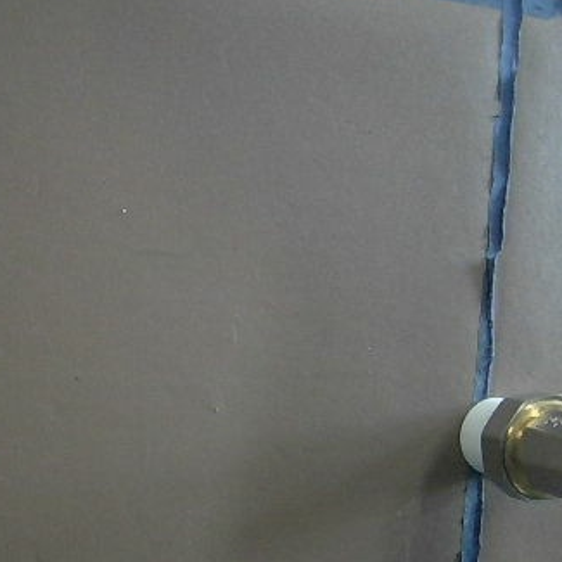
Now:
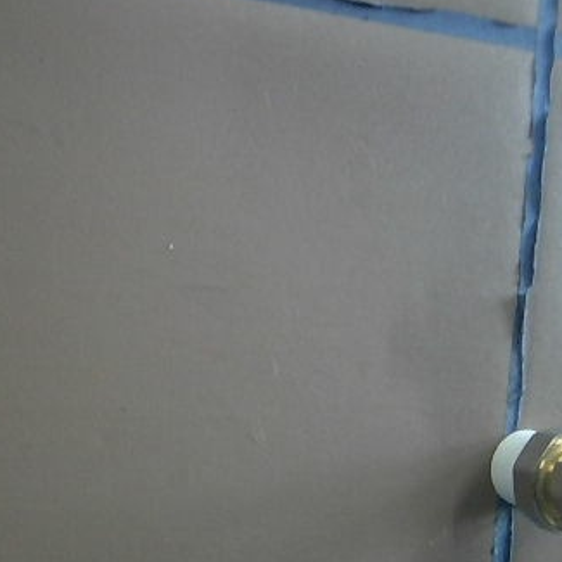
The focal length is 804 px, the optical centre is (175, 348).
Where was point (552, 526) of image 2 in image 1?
[522, 494]
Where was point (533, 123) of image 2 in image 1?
[501, 83]
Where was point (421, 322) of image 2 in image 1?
[386, 288]
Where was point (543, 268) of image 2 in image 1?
[513, 232]
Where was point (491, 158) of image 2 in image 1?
[458, 119]
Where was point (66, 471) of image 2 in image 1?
[20, 441]
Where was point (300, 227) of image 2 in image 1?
[259, 190]
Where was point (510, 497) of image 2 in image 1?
[480, 465]
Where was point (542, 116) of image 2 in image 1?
[510, 76]
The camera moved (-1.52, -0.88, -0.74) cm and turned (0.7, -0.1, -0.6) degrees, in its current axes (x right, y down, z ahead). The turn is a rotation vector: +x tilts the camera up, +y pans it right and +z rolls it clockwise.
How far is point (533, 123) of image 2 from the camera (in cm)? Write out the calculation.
Match in image 1: (501, 83)
Lens distortion: small
Corrected for the turn = (501, 83) rotated by (-0.7, 0.1, 0.6) degrees = (504, 97)
Disparity in x = 504 - 533 = -29 px
Pixels from centre = 504 - 175 = 329 px
Depth = (focal length × move right - pixels from centre × move ahead) / disparity = (804 × (-1.52) - 329 × (-0.74)) / (-29) = (-1222.08 - (-243.46)) / (-29) = -978.62 / (-29) = 33.7 cm
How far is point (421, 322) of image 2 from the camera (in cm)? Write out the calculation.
Match in image 1: (386, 288)
Lens distortion: small
Corrected for the turn = (386, 288) rotated by (-0.7, 0.1, 0.6) degrees = (388, 300)
Disparity in x = 388 - 421 = -33 px
Pixels from centre = 388 - 175 = 213 px
Depth = (focal length × move right - pixels from centre × move ahead) / disparity = (804 × (-1.52) - 213 × (-0.74)) / (-33) = (-1222.08 - (-157.62)) / (-33) = -1064.46 / (-33) = 32.3 cm
